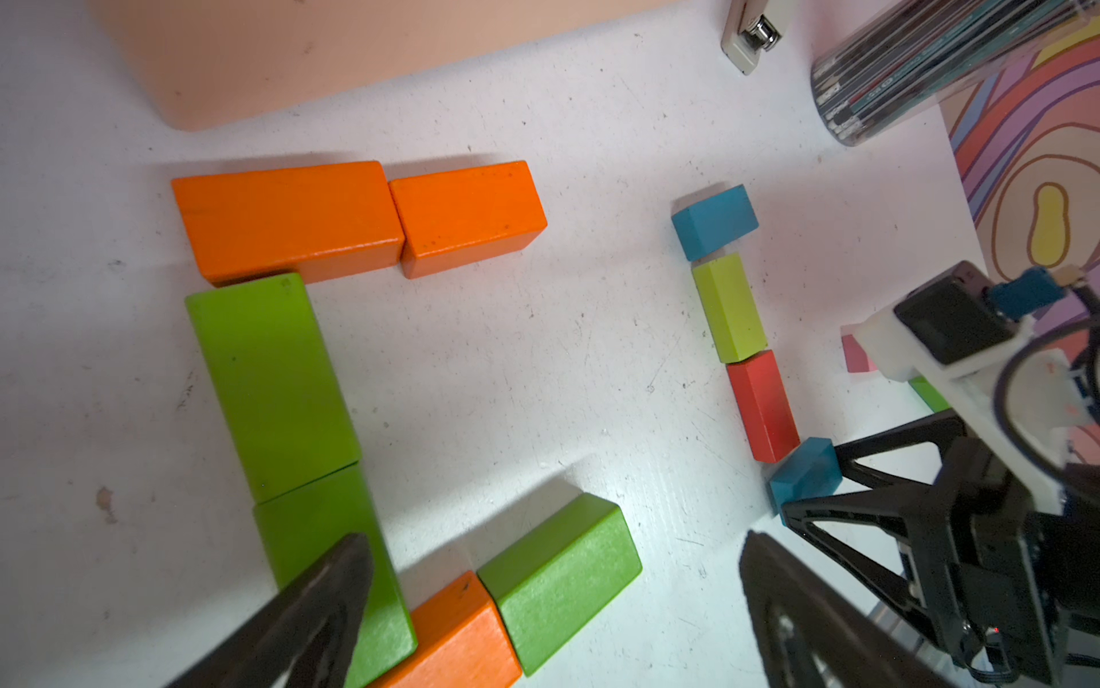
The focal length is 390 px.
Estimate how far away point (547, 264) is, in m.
0.192
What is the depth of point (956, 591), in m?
0.167
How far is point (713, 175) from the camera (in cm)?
26.0
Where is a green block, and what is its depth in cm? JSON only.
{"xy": [570, 565], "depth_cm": 14.8}
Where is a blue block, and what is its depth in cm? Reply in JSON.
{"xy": [719, 218], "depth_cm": 23.5}
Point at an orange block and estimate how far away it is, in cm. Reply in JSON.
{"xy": [311, 221], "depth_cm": 12.4}
